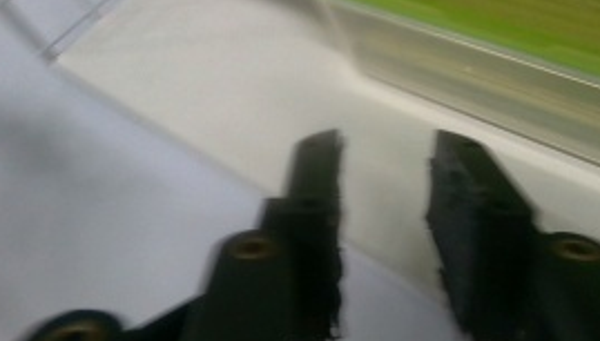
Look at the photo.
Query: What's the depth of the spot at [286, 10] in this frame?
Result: roughly 206 mm
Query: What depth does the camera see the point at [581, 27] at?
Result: roughly 164 mm
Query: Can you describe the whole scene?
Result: Two black gripper jaws with brassy fasteners reach in from the bottom of a blurry view. Beyond them are a bluish-grey surface and an off-white area that meet along a diagonal edge. A translucent-looking pale edge and a bright green area are at the upper right.
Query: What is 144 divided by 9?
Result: 144 divided by 9 is 16.
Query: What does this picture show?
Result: It shows a blurry close-up of two dark gripper fingers over pale surfaces, with a green patch in the upper right corner.
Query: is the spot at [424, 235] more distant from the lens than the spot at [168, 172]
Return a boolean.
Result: false
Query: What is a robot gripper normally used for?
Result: It is used for grasping, holding and moving objects.
